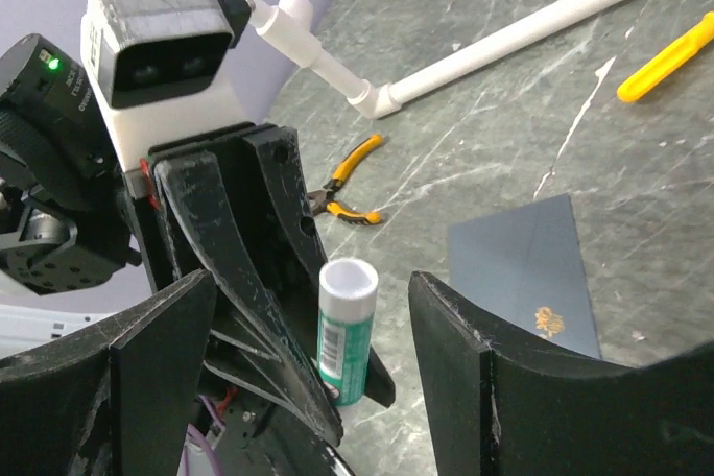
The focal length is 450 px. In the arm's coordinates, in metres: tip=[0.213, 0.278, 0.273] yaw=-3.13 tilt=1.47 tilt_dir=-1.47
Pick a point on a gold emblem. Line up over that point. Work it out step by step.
Gold emblem: pixel (550, 322)
Spot straight below the gripper: (576, 399)
Error right in the image ≈ -0.003 m
Error up in the image ≈ 0.056 m
Image right, in the arm's axes = (cos(yaw), sin(yaw)) = (cos(-3.13), sin(-3.13)) = (-1.000, -0.012)
Image up, in the arm's axes = (-sin(yaw), cos(yaw)) = (0.012, -1.000)
Move = error right × image right + error up × image up = -0.003 × (-1.000, -0.012) + 0.056 × (0.012, -1.000) = (0.004, -0.056) m
Goal = tip + move = (0.213, 0.278) + (0.004, -0.056) = (0.217, 0.222) m
Length of the move = √(0.004² + (-0.056)²) = 0.056 m
Lined up already (within 0.02 m)? 0.056 ≥ 0.02, so no
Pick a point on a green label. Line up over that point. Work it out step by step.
Green label: pixel (344, 337)
Spot straight below the gripper: (576, 399)
Error right in the image ≈ 0.000 m
Error up in the image ≈ -0.015 m (as if seen from straight overhead; perspective puts the point's pixel above the landing spot)
Image right, in the arm's axes = (cos(yaw), sin(yaw)) = (cos(-3.13), sin(-3.13)) = (-1.000, -0.012)
Image up, in the arm's axes = (-sin(yaw), cos(yaw)) = (0.012, -1.000)
Move = error right × image right + error up × image up = 0.000 × (-1.000, -0.012) + (-0.015) × (0.012, -1.000) = (0.000, 0.015) m
Goal = tip + move = (0.213, 0.278) + (0.000, 0.015) = (0.213, 0.293) m
Length of the move = √(0.000² + 0.015²) = 0.015 m
Lined up already (within 0.02 m)? 0.015 < 0.02, so yes
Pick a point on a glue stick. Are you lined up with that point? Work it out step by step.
Glue stick: pixel (348, 277)
Spot straight below the gripper: (576, 399)
Error right in the image ≈ 0.012 m (as if seen from straight overhead; perspective puts the point's pixel left of the landing spot)
Error up in the image ≈ -0.001 m
Image right, in the arm's axes = (cos(yaw), sin(yaw)) = (cos(-3.13), sin(-3.13)) = (-1.000, -0.012)
Image up, in the arm's axes = (-sin(yaw), cos(yaw)) = (0.012, -1.000)
Move = error right × image right + error up × image up = 0.012 × (-1.000, -0.012) + (-0.001) × (0.012, -1.000) = (-0.012, 0.001) m
Goal = tip + move = (0.213, 0.278) + (-0.012, 0.001) = (0.201, 0.279) m
Length of the move = √((-0.012)² + 0.001²) = 0.012 m
Lined up (within 0.02 m)? 0.012 < 0.02, so yes
